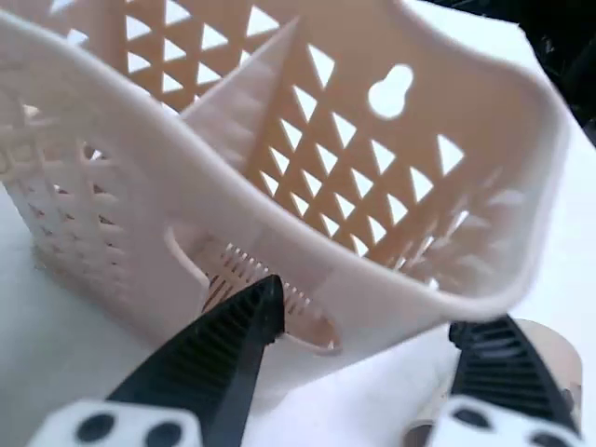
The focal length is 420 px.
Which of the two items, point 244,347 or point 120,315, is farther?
point 120,315

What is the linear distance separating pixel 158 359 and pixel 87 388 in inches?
4.53

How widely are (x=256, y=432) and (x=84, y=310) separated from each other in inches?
3.82

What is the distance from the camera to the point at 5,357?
0.176m

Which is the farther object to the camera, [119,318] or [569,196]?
[569,196]

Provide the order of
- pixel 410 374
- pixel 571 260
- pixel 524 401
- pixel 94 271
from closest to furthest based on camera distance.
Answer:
1. pixel 524 401
2. pixel 94 271
3. pixel 410 374
4. pixel 571 260

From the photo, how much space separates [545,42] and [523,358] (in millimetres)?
1806

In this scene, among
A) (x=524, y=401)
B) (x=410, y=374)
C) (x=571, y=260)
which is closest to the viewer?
(x=524, y=401)

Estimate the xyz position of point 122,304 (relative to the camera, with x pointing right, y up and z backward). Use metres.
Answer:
(-0.081, -0.036, -0.186)

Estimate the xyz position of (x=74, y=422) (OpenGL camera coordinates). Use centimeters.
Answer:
(-4.0, -3.4, -7.2)

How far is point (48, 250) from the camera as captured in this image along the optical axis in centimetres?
18.3

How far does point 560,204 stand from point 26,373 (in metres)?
0.385

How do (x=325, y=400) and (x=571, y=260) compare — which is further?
(x=571, y=260)

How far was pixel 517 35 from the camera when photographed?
493 mm

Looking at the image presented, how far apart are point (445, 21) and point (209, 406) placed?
18.85 inches

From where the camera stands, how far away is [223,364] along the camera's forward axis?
0.308 ft

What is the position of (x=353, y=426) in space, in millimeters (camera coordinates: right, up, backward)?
(23, -99, -206)

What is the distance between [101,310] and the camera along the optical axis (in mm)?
197

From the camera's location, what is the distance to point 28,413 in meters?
0.168

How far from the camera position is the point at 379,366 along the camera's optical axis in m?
0.227

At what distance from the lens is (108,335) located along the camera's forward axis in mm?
193

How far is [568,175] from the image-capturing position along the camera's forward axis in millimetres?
382

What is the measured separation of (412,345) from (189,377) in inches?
6.96
